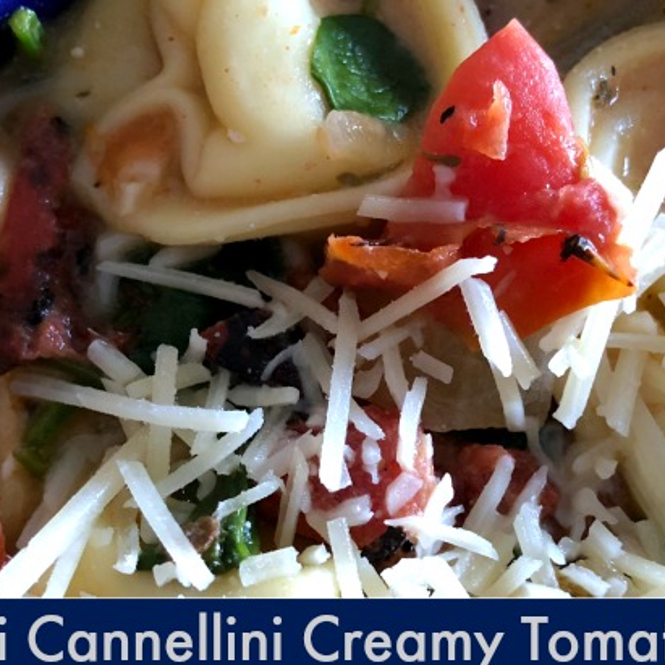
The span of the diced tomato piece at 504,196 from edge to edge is 22 millimeters.
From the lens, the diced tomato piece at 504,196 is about 135 millimeters away.
